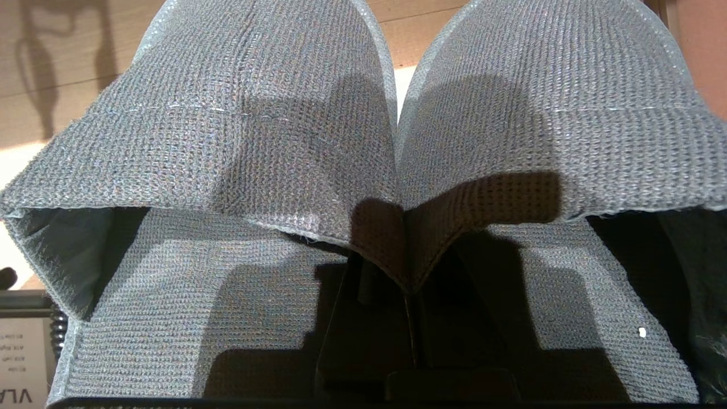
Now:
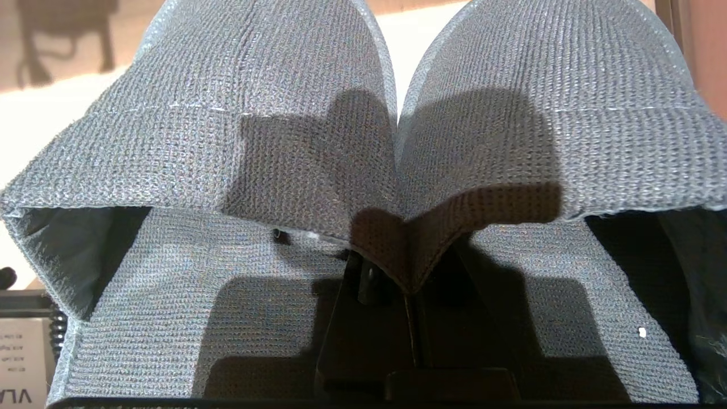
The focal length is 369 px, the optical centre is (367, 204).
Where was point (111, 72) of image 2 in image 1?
hidden
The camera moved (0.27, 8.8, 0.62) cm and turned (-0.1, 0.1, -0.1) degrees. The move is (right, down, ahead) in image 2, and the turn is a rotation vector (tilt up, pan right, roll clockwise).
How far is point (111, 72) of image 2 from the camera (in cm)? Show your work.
In image 1: hidden, so can't triangulate
Depth by eye ≈ 53.0 cm
